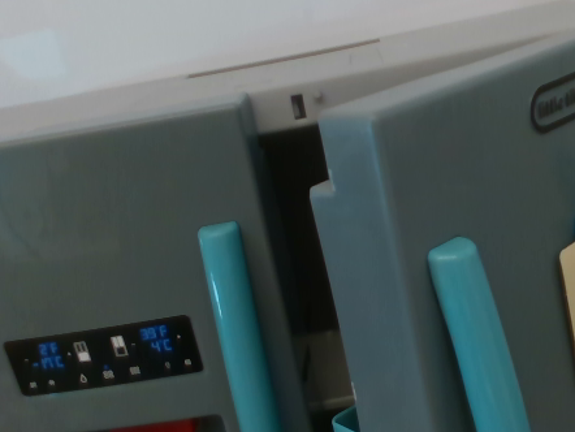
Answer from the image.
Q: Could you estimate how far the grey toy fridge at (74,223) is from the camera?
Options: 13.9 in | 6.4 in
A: 13.9 in
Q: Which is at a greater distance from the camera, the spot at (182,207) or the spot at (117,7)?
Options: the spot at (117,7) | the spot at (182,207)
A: the spot at (117,7)
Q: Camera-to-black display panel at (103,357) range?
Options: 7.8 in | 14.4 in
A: 14.4 in
